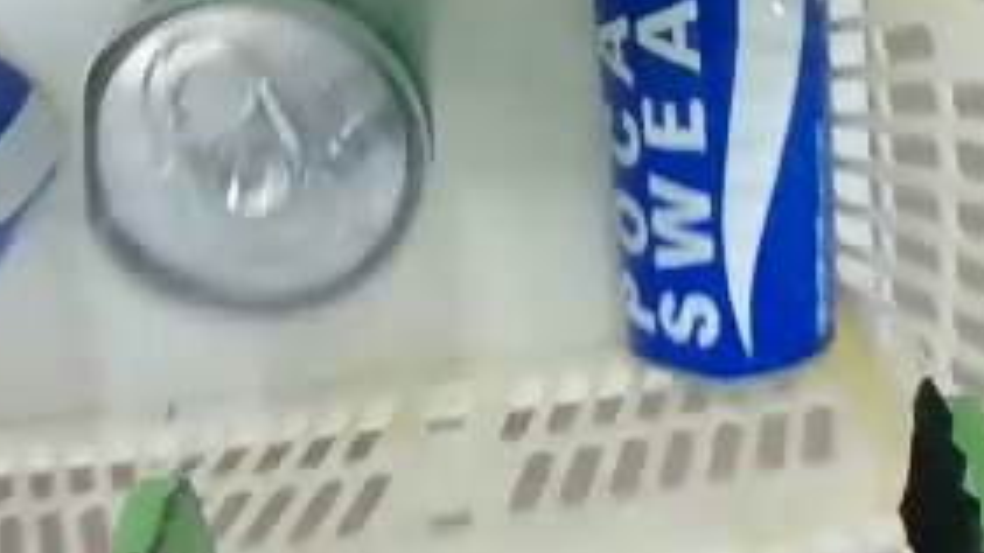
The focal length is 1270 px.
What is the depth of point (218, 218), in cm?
17.5
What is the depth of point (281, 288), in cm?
18.1
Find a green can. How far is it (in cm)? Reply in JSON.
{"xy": [260, 117], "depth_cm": 17.0}
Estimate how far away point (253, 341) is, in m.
0.331
